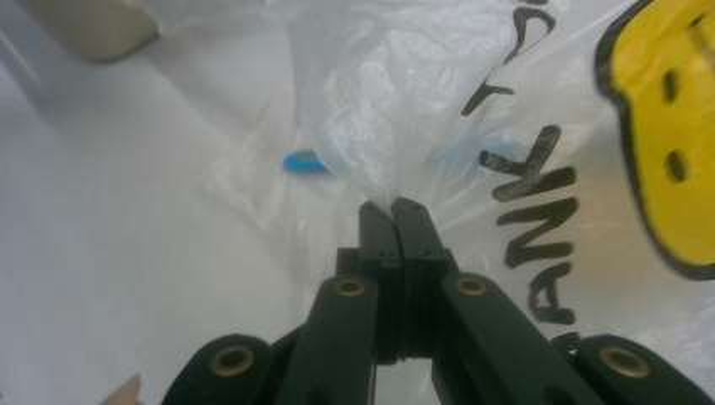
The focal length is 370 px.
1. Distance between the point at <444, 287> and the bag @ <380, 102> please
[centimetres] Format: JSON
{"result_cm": 9.6}
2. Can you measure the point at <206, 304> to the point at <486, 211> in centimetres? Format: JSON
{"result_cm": 14.2}
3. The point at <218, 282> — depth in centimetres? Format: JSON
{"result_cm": 17.5}
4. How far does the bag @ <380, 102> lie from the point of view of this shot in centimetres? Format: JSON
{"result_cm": 14.7}
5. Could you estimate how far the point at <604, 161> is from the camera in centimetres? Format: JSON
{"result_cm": 18.5}
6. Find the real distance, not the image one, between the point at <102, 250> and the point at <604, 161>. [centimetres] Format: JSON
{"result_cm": 25.9}
